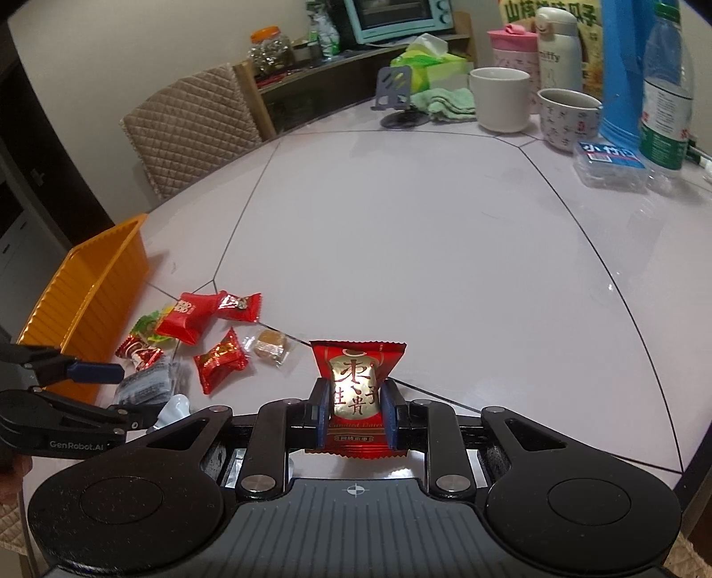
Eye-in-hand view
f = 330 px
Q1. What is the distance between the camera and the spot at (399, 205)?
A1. 12.9 inches from the camera.

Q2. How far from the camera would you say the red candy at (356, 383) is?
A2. Somewhere near 5.5 inches.

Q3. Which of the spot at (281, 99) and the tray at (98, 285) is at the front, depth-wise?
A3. The closer one is the tray at (98, 285).

